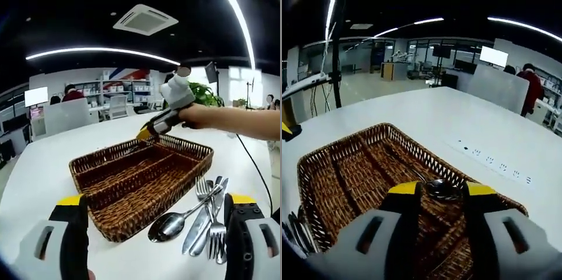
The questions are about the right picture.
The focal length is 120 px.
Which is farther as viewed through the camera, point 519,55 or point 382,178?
point 519,55

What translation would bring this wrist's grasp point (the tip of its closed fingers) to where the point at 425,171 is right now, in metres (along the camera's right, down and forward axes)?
(-0.022, 0.016, 0.113)

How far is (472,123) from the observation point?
0.460 m

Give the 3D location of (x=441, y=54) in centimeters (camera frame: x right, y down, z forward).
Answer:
(47.7, -238.9, 284.1)

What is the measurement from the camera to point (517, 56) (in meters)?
2.504

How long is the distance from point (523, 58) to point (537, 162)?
4.534 meters

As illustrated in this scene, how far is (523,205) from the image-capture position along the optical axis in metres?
0.172

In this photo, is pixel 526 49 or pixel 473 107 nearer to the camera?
pixel 473 107

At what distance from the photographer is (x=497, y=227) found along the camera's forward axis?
0.155ft

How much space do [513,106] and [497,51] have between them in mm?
2314

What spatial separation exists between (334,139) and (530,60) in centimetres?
494.8

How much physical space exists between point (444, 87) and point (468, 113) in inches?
20.76

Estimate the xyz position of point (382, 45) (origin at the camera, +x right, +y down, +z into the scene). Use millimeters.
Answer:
(-2085, -4351, 4391)

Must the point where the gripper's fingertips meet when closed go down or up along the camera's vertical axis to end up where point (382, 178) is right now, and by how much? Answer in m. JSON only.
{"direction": "down", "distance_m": 0.027}

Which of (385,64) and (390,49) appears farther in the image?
(390,49)

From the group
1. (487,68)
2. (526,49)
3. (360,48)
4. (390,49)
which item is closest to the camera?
(487,68)

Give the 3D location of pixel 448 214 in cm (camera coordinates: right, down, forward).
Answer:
(3.8, 11.8, 16.6)

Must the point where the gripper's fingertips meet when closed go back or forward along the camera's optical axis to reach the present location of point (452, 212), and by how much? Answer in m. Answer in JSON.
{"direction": "forward", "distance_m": 0.039}

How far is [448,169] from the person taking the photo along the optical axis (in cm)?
20.5

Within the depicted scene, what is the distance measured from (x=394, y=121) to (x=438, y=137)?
0.535 feet

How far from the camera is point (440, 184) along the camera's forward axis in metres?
0.195

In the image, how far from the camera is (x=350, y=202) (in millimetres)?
166

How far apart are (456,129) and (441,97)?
0.343 m

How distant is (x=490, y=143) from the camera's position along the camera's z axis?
364mm

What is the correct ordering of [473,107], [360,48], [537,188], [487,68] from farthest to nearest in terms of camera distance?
1. [360,48]
2. [487,68]
3. [473,107]
4. [537,188]

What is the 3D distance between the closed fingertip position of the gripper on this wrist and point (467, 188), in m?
0.032

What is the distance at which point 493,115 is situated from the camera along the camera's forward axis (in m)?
0.569
